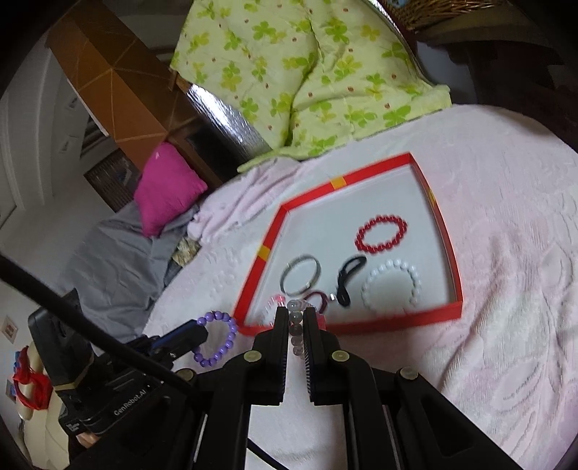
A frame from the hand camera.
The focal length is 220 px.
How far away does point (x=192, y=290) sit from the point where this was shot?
511 mm
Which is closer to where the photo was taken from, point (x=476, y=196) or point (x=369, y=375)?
point (x=369, y=375)
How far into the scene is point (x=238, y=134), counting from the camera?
994 mm
